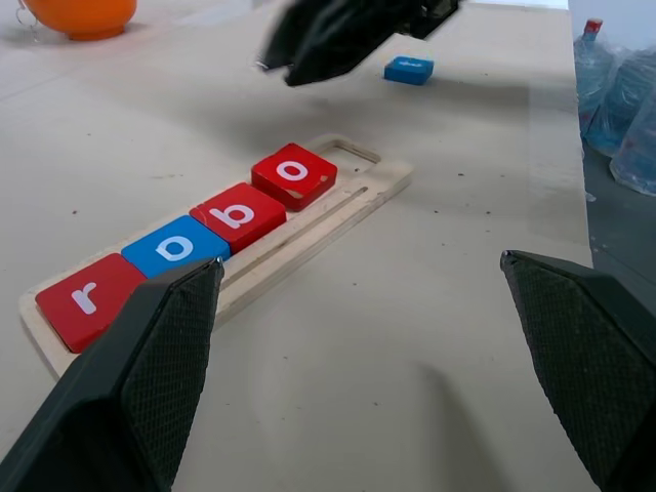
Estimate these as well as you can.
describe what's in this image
A wrist camera view of a pale tabletop with red and blue letter blocks in a wooden tray, another blue block further back, dark gripper fingers at the bottom, and a blurry black object overhead.
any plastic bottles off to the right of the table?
Yes, there are some clear plastic bottles at the right edge.
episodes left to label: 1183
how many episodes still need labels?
1183 episodes
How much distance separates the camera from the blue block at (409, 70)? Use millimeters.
309
